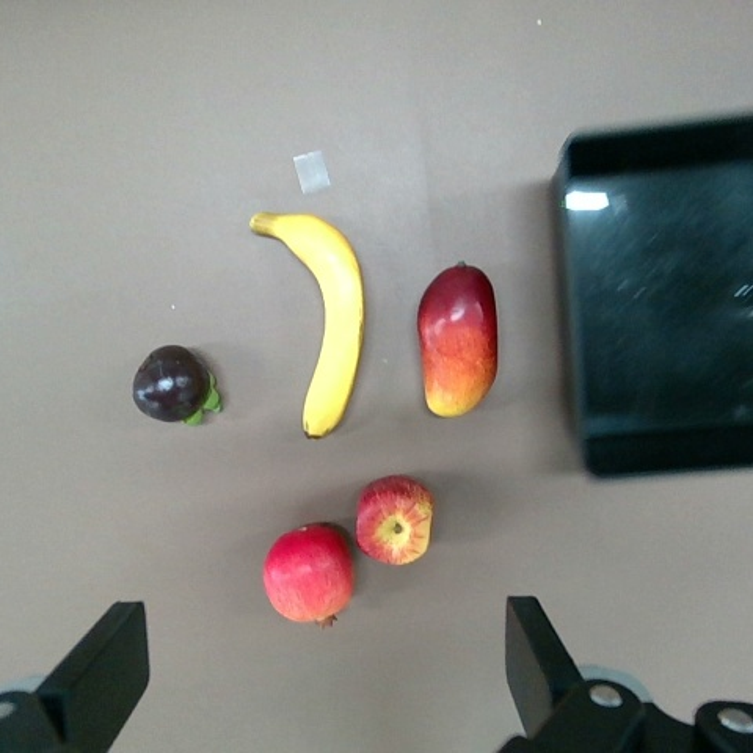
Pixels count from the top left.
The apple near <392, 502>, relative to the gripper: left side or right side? right
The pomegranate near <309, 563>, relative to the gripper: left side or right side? left
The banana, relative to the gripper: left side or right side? left
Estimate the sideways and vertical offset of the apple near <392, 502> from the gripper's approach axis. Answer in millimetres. right: 29 mm and down: 61 mm
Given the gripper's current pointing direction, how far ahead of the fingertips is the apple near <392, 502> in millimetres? 318 mm
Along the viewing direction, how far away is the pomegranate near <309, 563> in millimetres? 489 mm
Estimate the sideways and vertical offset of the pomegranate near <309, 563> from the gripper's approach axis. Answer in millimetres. left: 38 mm and down: 111 mm
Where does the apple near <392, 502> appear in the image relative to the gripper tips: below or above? above
